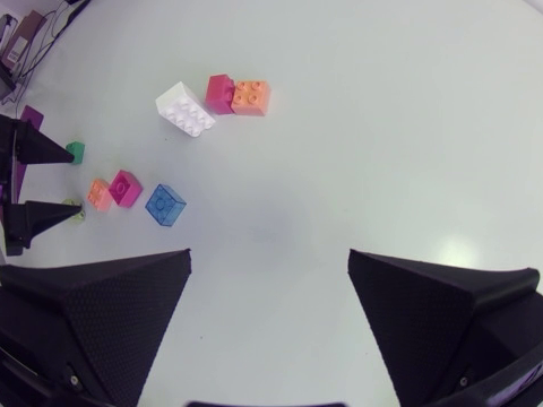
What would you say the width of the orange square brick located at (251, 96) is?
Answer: Approximately 34 mm.
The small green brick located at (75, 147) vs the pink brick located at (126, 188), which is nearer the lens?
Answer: The pink brick.
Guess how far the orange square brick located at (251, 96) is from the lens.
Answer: Approximately 234 mm.
